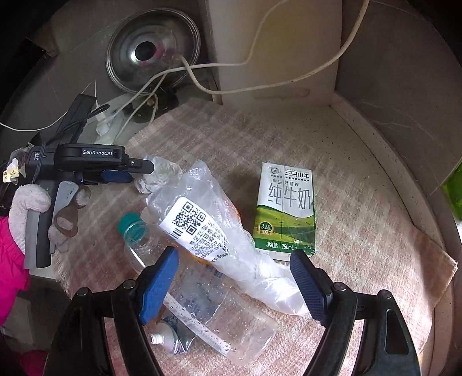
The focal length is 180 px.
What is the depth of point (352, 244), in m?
0.186
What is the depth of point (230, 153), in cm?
27.9
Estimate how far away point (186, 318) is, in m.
0.115
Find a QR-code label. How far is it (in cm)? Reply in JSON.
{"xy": [202, 228], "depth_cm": 8.5}
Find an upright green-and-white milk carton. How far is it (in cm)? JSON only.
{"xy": [284, 211], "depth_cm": 17.8}
